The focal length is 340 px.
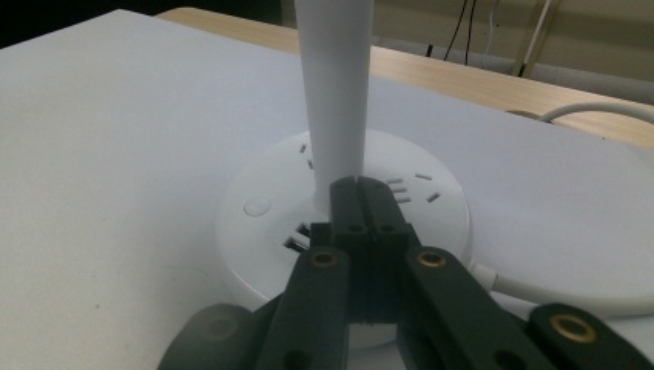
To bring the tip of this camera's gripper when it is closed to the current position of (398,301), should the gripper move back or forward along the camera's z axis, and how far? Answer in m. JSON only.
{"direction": "back", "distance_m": 0.035}

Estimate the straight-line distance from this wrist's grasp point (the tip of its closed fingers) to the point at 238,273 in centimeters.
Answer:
5.2

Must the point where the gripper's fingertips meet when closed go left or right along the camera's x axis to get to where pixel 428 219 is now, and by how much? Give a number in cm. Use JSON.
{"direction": "right", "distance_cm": 3.4}

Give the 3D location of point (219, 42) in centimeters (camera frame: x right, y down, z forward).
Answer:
(-11.6, -15.7, 36.6)

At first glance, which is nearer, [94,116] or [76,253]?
[76,253]

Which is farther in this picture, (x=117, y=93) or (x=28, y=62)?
(x=28, y=62)

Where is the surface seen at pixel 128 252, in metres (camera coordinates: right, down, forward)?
(-0.103, 0.035, 0.174)

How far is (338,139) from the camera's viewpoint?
119 millimetres

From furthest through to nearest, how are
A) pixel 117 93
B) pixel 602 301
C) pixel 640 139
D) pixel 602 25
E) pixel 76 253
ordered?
pixel 602 25 → pixel 117 93 → pixel 640 139 → pixel 76 253 → pixel 602 301

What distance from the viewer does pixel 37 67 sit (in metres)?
0.345

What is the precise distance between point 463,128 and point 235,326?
0.220 m

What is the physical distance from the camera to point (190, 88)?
11.61 inches

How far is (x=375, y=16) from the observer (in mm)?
1365

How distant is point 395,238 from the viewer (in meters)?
0.077

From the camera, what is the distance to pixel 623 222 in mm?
172

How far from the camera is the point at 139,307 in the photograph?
15.2 cm

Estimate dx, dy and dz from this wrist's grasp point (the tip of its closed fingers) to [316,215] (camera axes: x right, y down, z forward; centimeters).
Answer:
(-1.3, 0.5, 3.4)

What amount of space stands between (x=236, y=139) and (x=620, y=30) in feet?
4.375

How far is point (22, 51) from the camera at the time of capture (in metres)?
0.374

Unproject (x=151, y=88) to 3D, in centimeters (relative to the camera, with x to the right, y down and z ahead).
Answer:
(-15.7, -8.8, 30.0)

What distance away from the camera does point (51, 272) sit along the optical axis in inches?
6.60

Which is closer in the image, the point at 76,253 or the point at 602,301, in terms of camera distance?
the point at 602,301

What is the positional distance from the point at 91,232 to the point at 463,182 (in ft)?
0.703

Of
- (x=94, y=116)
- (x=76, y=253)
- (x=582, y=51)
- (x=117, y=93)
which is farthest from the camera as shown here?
(x=582, y=51)

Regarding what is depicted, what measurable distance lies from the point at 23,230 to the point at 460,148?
0.873 ft

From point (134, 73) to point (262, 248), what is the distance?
28.2cm

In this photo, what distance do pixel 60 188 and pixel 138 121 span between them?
0.077 m
